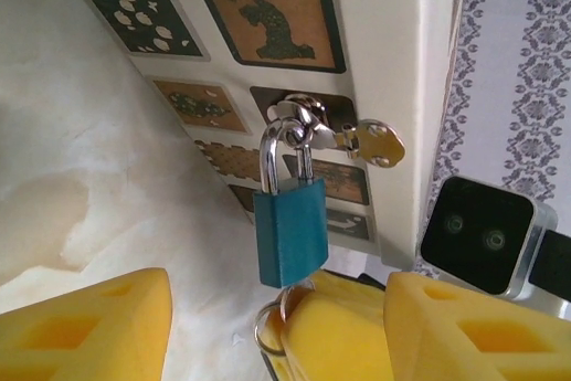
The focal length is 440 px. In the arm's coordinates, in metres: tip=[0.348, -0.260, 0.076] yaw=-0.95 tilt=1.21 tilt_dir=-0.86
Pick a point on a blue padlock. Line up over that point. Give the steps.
Blue padlock: pixel (289, 235)
Spot straight below the gripper: (67, 233)
Offset right in the picture ≈ 0.022 m
Offset up in the picture ≈ -0.001 m
Picture right, in the arm's axes = (cos(yaw), sin(yaw)) = (cos(-0.95), sin(-0.95)) = (0.582, -0.813)
Picture up, in the arm's axes = (-sin(yaw), cos(yaw)) = (0.813, 0.582)
Move = offset right × picture right + offset up × picture up = 0.022 × (0.582, -0.813) + (-0.001) × (0.813, 0.582) = (0.012, -0.018) m
New position = tip + move = (0.348, -0.260) + (0.012, -0.018) = (0.360, -0.278) m
Distance to move = √(0.012² + (-0.018)²) = 0.022 m
Lined up already (within 0.02 m)? 0.022 ≥ 0.02, so no
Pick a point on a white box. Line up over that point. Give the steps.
White box: pixel (392, 31)
Spot straight below the gripper: (67, 233)
Offset right in the picture ≈ 0.013 m
Offset up in the picture ≈ 0.055 m
Picture right, in the arm's axes = (cos(yaw), sin(yaw)) = (cos(-0.95), sin(-0.95)) = (0.582, -0.813)
Picture up, in the arm's axes = (-sin(yaw), cos(yaw)) = (0.813, 0.582)
Move = offset right × picture right + offset up × picture up = 0.013 × (0.582, -0.813) + 0.055 × (0.813, 0.582) = (0.052, 0.021) m
New position = tip + move = (0.348, -0.260) + (0.052, 0.021) = (0.400, -0.239) m
Distance to move = √(0.052² + 0.021²) = 0.056 m
Lined up already (within 0.02 m)? 0.056 ≥ 0.02, so no
